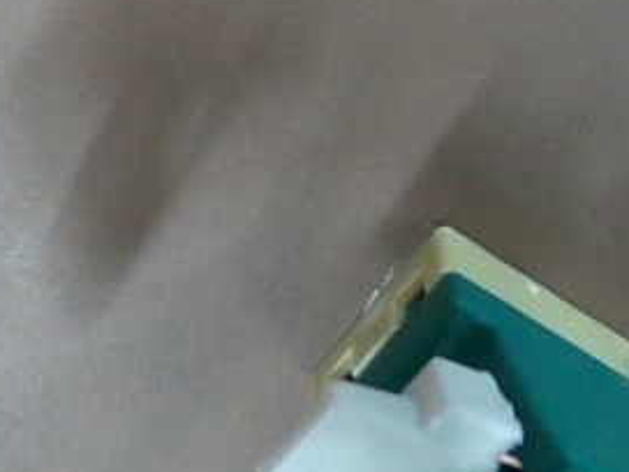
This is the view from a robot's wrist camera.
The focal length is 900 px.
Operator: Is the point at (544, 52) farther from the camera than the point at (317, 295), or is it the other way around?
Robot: The point at (317, 295)
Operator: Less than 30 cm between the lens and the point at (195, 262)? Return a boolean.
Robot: True
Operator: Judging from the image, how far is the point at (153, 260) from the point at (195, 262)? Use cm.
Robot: Roughly 0.8 cm
